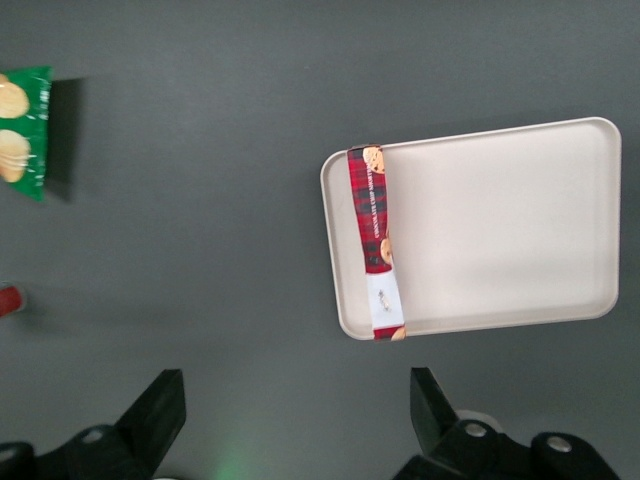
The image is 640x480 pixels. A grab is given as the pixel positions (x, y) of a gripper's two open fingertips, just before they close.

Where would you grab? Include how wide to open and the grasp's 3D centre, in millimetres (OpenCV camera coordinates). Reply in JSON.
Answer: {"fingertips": [[353, 247], [398, 241]], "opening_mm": 54, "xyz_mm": [64, -1, 468]}

